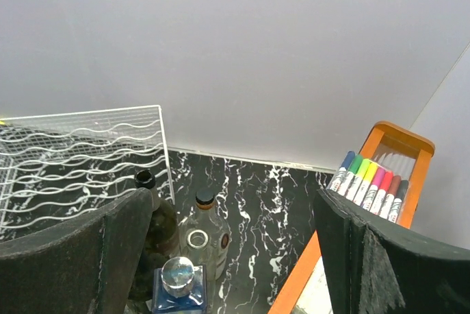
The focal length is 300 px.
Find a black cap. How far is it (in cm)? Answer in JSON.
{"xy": [144, 179], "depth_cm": 41.7}
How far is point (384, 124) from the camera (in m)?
0.519
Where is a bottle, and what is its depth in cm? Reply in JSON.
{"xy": [178, 302], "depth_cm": 32.2}
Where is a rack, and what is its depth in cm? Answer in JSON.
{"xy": [49, 163], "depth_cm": 75.2}
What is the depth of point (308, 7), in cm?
56.8
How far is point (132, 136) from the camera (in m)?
0.849
